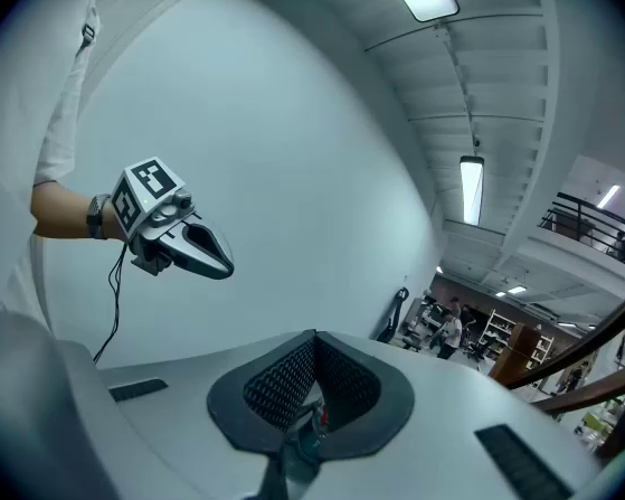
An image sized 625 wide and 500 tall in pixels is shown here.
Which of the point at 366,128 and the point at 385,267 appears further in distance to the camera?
the point at 385,267

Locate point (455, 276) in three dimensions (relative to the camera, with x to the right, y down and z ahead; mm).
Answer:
(5183, 993, 4965)

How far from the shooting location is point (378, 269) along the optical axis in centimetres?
153.6

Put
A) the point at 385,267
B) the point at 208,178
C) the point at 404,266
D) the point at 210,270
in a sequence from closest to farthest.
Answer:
the point at 210,270 < the point at 208,178 < the point at 385,267 < the point at 404,266

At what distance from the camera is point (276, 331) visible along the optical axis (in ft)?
3.41

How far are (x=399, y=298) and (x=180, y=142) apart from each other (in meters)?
2.44

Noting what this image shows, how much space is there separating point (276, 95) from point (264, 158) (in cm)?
30.1

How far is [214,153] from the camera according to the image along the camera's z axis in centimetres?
54.8

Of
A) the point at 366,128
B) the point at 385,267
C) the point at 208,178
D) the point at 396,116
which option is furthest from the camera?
the point at 385,267

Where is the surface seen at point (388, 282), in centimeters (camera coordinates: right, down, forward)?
(85.5, 36.8, 178.3)

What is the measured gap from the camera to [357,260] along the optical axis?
50.76 inches

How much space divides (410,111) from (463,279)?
6.22 m

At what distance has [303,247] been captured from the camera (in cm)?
95.2

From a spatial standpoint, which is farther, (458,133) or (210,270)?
(458,133)

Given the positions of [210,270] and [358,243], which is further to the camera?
[358,243]

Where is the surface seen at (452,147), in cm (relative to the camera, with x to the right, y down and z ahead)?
(132.5, -98.0, 116.4)

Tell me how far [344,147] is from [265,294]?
3.165 feet

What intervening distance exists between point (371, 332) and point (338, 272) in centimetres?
135.4

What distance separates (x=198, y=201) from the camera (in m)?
0.58

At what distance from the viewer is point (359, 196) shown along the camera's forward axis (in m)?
1.09

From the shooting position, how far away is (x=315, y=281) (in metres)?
1.10

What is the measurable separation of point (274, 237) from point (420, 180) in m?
1.71

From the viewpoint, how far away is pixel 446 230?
2552 mm
